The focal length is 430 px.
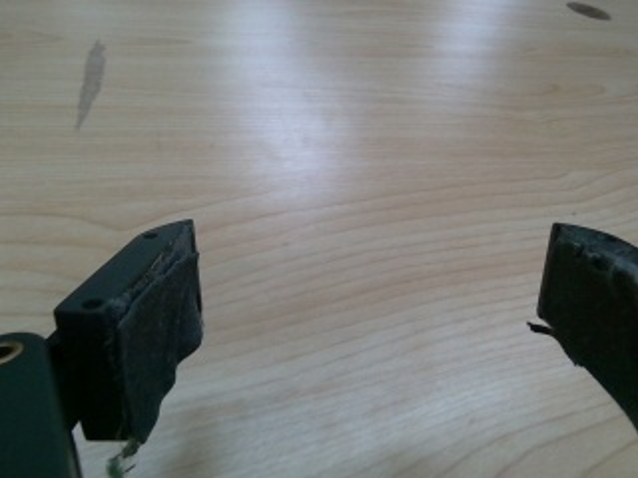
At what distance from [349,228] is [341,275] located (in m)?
0.03

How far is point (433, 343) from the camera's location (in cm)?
14.5

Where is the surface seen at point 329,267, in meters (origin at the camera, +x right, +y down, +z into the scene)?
(0.004, 0.011, 0.161)

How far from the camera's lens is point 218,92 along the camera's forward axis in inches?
9.23

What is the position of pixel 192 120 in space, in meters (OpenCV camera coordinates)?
(-0.062, -0.058, 0.213)

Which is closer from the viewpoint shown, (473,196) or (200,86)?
(473,196)

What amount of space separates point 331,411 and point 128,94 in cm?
18.6

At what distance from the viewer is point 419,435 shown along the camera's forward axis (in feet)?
0.41

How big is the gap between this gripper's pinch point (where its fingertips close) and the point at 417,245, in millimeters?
69

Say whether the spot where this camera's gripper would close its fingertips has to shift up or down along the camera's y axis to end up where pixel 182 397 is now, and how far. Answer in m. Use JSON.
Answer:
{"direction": "down", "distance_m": 0.037}

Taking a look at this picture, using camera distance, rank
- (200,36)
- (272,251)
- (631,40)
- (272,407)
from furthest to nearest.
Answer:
1. (631,40)
2. (200,36)
3. (272,251)
4. (272,407)

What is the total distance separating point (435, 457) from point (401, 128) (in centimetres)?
16.9

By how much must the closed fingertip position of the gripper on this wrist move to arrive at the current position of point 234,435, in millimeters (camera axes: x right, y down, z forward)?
(-35, 45, 3)

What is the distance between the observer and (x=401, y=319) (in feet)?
0.49

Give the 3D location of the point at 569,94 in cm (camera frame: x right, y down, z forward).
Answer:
(17.7, -10.2, 30.1)

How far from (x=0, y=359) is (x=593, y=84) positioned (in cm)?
38.3

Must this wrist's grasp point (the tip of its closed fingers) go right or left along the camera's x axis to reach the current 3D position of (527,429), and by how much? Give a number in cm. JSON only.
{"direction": "right", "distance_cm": 5.1}

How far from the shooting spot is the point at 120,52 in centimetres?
24.9

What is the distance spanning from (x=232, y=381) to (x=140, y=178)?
98mm

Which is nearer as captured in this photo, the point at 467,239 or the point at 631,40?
the point at 467,239

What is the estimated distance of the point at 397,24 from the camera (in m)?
0.34

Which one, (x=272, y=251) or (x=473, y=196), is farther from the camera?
(x=473, y=196)

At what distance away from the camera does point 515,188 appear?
0.699ft

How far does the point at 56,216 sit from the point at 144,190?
3.2cm

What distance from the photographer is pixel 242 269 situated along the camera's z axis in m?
0.15

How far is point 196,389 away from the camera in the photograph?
12.3 centimetres

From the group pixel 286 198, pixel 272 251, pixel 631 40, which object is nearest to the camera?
pixel 272 251
